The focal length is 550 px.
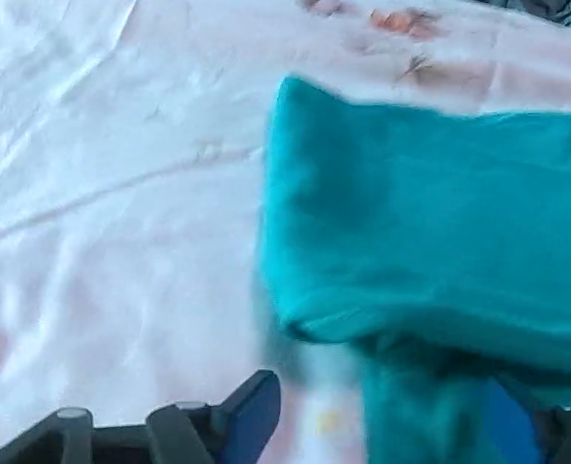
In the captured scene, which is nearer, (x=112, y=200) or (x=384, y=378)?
(x=384, y=378)

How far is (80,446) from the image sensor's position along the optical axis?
0.09 metres

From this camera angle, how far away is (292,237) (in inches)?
8.21

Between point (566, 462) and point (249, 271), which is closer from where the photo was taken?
point (566, 462)

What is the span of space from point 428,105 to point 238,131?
0.406ft

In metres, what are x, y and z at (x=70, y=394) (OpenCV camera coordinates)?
(-0.072, 0.051, 0.162)

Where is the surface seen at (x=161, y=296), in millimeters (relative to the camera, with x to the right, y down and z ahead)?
(-46, 23, 197)

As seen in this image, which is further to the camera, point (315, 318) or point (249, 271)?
point (249, 271)

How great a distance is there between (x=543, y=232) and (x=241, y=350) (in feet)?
0.51

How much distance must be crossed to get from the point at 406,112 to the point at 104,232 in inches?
7.11

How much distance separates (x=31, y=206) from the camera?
0.23m

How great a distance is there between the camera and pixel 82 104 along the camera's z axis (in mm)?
287

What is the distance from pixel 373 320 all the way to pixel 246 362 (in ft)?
0.15

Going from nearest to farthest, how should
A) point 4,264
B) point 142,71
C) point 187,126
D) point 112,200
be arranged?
point 4,264 → point 112,200 → point 187,126 → point 142,71

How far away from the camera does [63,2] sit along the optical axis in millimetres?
369

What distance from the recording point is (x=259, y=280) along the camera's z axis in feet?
0.68

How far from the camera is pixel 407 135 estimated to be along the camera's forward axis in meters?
0.29

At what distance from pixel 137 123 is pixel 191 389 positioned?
0.16 m

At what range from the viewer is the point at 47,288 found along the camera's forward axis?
0.636 feet

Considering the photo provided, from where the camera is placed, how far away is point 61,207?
0.23 m

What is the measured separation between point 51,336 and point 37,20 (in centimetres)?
27.9

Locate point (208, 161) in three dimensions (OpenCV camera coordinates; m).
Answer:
(-0.038, -0.034, 0.259)

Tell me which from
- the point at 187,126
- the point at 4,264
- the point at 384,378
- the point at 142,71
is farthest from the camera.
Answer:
the point at 142,71
